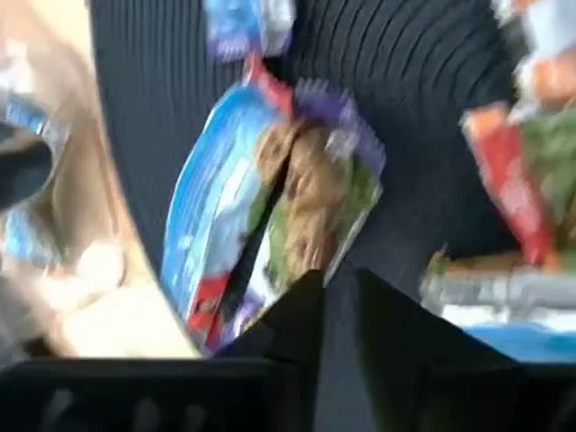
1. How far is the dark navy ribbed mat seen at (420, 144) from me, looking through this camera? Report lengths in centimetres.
about 11.5 cm
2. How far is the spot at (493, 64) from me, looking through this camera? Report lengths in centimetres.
about 9.8 cm
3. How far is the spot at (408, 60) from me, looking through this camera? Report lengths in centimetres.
about 11.1 cm
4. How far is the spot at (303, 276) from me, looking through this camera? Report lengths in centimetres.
about 9.8 cm
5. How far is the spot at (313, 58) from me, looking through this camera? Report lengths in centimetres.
about 12.7 cm
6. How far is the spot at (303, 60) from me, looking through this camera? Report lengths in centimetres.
about 12.9 cm
